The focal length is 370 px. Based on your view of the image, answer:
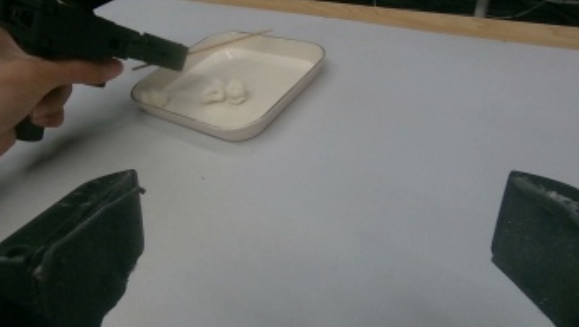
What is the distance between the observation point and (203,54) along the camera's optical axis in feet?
1.331

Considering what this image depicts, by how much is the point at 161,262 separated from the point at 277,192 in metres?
0.086

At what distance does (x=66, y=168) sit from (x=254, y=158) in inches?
6.26

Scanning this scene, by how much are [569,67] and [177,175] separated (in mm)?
339

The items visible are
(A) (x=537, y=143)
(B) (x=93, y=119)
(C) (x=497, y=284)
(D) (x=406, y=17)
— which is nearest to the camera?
(C) (x=497, y=284)

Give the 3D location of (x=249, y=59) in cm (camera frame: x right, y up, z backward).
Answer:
(-4.4, 11.2, -39.2)

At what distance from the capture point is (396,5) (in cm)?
190.7

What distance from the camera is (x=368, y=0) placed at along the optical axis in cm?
184.3

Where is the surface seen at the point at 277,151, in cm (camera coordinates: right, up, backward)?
(-0.9, 0.9, -28.0)

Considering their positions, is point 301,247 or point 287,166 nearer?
point 301,247

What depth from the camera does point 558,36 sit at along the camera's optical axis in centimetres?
39.5

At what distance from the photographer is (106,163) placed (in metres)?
0.294

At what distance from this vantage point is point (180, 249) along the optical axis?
22.4 centimetres

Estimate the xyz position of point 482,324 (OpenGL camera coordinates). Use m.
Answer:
(0.091, -0.076, -0.173)

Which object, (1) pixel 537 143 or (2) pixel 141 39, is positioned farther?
(2) pixel 141 39

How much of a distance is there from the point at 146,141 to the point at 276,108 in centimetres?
11.5

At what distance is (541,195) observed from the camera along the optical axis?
75 mm

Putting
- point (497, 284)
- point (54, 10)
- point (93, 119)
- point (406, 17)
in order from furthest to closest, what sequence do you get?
point (406, 17)
point (93, 119)
point (54, 10)
point (497, 284)

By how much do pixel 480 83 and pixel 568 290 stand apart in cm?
28.3

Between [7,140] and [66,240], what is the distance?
0.862ft

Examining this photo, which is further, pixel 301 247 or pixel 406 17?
pixel 406 17

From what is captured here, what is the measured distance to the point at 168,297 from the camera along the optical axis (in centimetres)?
20.0

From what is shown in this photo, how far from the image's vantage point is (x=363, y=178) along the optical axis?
249 millimetres
